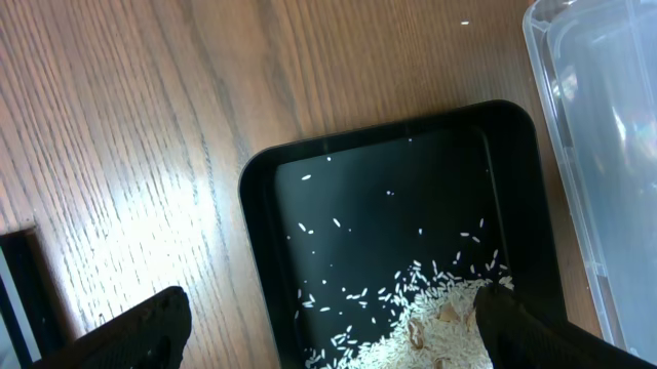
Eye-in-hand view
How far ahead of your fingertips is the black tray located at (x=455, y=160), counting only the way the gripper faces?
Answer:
6.1 in.
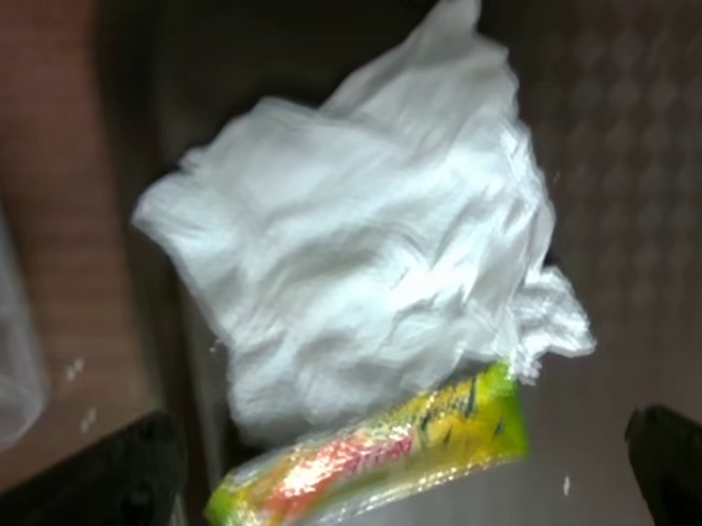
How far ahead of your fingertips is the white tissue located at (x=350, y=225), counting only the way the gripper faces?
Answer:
3.6 in.
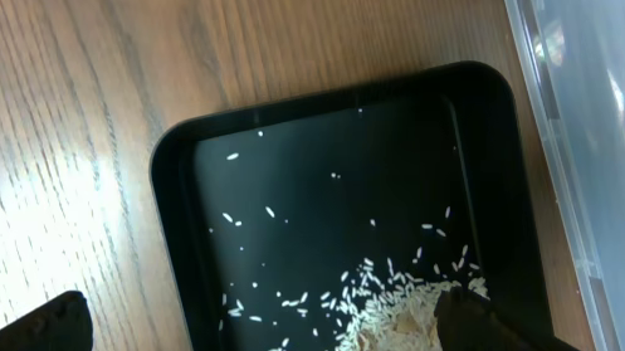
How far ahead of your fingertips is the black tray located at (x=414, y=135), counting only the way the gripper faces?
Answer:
6.2 in.
